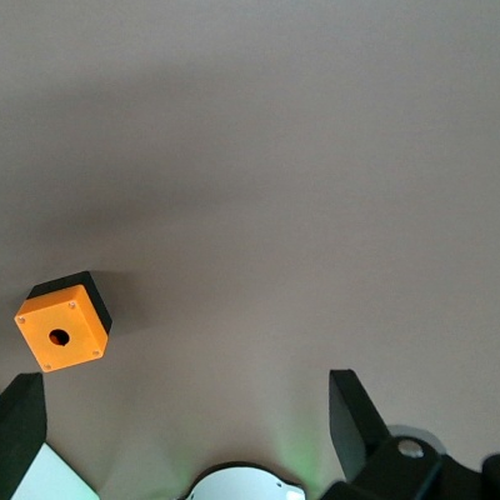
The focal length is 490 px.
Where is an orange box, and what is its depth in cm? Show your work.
Location: (61, 319)
Edges: (46, 282), (82, 362)
Size in the image = sqrt((82 - 46)**2 + (362 - 282)**2) = 88 px
Real size ~ 10.0 cm
Depth = focal length * real size / size in the image = 490 * 10.0 / 88 = 55.7 cm
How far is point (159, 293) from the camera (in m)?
0.576
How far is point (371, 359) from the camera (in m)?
0.620
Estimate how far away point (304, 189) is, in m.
0.532
